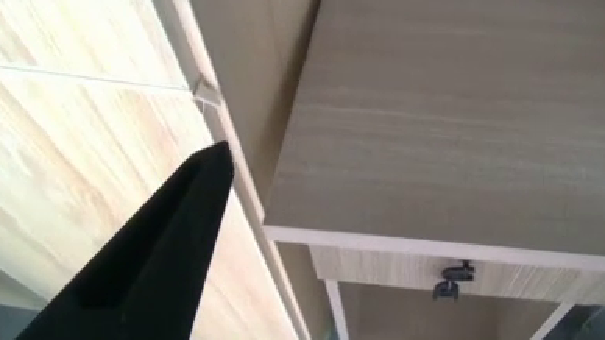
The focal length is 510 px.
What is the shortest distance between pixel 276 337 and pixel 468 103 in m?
0.551

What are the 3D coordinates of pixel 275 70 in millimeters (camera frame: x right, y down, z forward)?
(-25, -94, 507)

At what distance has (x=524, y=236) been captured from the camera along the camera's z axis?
15.68 inches

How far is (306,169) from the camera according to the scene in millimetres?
459

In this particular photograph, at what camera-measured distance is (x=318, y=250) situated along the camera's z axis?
490 mm

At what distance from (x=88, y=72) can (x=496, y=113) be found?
1.124 ft

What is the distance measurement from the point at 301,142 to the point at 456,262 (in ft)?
0.571

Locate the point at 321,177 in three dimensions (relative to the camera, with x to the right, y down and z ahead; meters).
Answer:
(0.017, 0.007, 0.453)

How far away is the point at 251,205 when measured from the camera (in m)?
0.511

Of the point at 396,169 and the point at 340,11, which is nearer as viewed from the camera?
the point at 396,169

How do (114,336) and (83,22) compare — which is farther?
(83,22)

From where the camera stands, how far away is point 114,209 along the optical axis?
22.35 inches

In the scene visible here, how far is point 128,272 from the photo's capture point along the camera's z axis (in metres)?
0.096

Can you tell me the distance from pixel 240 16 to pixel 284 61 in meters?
0.121

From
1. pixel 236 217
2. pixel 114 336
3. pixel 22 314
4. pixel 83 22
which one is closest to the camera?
pixel 114 336

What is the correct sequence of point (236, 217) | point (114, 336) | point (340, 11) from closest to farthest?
1. point (114, 336)
2. point (236, 217)
3. point (340, 11)

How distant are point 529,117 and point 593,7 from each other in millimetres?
195

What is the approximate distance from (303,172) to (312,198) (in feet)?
0.093

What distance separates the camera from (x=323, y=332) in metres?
0.991

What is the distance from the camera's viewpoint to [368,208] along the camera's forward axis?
430 mm

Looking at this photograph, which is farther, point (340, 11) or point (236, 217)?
point (340, 11)

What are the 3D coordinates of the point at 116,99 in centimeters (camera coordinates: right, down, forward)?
(-13.4, -5.1, 40.1)

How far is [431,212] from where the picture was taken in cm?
42.1
